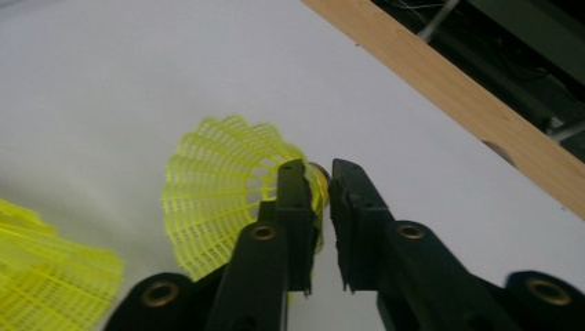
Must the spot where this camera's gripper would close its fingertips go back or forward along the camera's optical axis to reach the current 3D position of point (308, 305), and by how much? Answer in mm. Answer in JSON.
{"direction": "forward", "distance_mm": 30}

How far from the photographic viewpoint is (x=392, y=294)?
0.07 metres

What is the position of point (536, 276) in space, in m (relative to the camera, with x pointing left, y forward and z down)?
(-0.050, 0.061, 0.023)

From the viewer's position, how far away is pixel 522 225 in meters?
0.20

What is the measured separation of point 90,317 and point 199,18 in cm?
18.4

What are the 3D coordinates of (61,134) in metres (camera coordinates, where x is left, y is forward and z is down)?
(0.112, 0.145, -0.015)

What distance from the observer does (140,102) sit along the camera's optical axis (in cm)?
16.4

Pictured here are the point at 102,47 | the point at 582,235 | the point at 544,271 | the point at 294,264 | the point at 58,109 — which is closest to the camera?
the point at 294,264

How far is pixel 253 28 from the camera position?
8.39 inches

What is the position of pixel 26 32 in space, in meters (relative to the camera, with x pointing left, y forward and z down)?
(0.144, 0.162, -0.072)

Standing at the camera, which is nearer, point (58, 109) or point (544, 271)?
point (58, 109)

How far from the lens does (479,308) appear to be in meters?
0.05

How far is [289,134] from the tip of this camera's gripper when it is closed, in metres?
0.07

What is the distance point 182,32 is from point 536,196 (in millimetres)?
275

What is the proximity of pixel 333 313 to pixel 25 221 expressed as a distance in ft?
0.43

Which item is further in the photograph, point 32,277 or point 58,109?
point 58,109

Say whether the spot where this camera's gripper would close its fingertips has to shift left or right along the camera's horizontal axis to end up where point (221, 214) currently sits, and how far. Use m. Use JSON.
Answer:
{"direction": "left", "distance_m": 0.040}

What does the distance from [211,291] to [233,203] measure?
0.07m

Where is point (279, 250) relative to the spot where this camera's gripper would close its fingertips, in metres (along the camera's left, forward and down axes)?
(0.012, -0.046, 0.012)

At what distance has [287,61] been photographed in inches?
8.20

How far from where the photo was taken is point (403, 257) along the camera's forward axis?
2.50 inches

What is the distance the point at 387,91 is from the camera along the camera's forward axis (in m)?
0.22

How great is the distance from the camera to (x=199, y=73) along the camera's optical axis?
18.3 cm

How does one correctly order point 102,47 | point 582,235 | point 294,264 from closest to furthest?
point 294,264 < point 102,47 < point 582,235

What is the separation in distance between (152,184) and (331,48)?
16.0 centimetres

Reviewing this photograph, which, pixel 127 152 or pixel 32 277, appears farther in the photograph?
pixel 127 152
